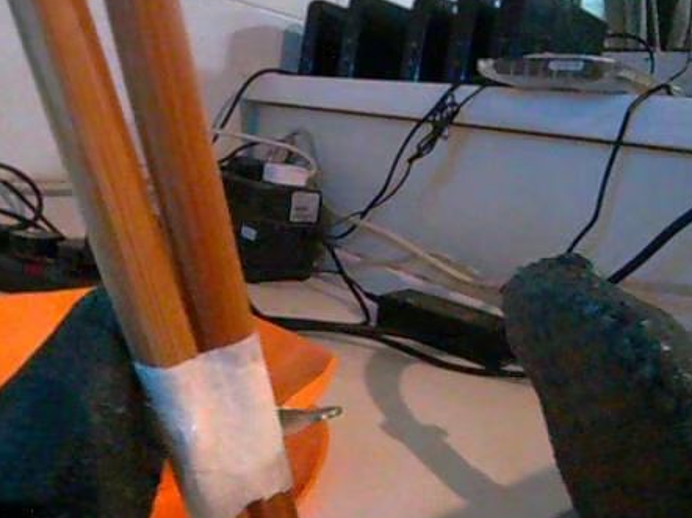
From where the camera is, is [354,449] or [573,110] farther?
[573,110]

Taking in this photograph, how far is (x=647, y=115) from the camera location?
0.458 m

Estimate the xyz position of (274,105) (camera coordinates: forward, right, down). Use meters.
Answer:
(0.826, -0.096, -0.204)

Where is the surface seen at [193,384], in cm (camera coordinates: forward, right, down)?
(7.4, -1.8, 1.5)

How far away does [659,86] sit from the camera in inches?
18.18

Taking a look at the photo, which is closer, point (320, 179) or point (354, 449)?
point (354, 449)

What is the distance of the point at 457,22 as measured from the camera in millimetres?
655

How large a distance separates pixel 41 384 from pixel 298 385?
0.249 metres

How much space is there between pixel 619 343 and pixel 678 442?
1.3 centimetres

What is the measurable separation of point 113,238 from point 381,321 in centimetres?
52.4

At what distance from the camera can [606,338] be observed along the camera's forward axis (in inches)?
2.99

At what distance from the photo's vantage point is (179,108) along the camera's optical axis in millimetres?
68

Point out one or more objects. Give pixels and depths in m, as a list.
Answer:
- chopsticks [160, 218]: 0.071 m

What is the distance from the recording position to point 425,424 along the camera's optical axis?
16.22 inches

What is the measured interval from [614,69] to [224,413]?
0.449 meters

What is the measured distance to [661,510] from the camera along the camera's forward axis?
0.067m

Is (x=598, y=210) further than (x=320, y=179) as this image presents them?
No

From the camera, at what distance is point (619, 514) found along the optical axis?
0.239 feet
